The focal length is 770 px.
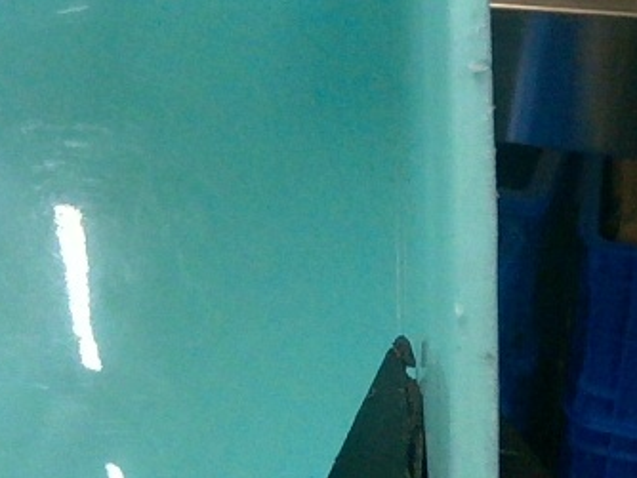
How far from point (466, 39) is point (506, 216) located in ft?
1.90

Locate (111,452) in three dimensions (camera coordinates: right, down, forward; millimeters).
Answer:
(-44, 45, 167)

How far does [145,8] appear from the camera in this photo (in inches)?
6.81

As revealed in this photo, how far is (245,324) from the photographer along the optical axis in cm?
16.6

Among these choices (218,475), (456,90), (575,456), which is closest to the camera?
(456,90)

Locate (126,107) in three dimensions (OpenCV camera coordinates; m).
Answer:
(-0.043, -0.030, 0.174)

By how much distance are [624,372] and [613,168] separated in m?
0.18

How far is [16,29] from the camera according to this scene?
18.0 cm

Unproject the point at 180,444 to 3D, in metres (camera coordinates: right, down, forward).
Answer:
(-0.029, 0.043, 0.165)

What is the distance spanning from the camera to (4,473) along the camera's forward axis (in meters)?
0.17

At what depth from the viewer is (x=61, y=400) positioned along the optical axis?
17.1 centimetres

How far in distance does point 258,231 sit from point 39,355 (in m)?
0.06

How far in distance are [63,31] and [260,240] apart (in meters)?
0.07

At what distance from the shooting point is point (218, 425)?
0.17 metres

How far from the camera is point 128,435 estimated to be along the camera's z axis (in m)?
0.17

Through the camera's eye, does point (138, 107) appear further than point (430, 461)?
Yes

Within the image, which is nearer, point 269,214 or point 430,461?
point 430,461

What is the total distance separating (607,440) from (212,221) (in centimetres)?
54.5

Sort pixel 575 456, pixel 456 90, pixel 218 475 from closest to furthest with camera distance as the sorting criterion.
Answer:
1. pixel 456 90
2. pixel 218 475
3. pixel 575 456

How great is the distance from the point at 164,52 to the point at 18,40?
1.43 inches

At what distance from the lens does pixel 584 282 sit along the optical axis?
582 millimetres

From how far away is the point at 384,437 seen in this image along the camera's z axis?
0.258 feet

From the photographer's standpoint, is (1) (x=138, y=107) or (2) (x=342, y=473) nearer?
(2) (x=342, y=473)
